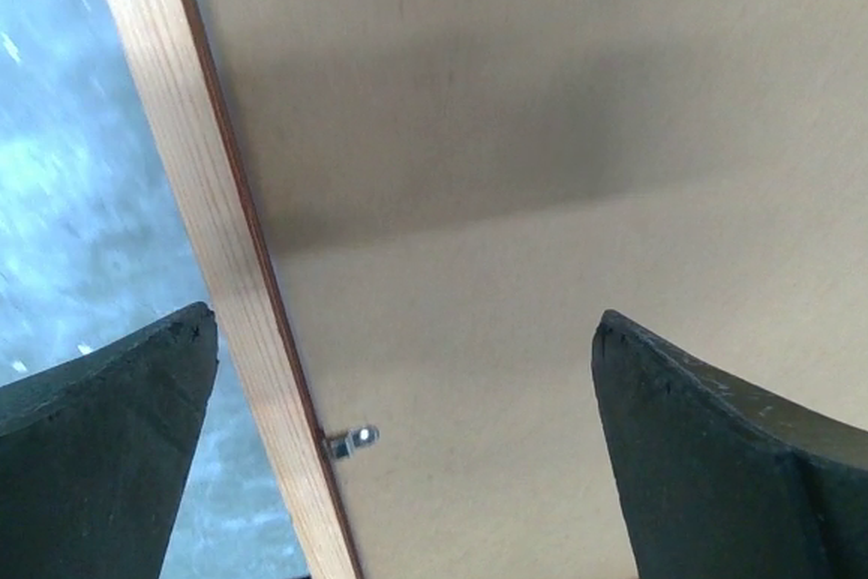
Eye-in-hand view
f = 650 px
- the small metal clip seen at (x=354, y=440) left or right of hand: Left
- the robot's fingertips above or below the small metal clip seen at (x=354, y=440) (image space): Above
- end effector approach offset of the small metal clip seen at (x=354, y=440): 6 millimeters
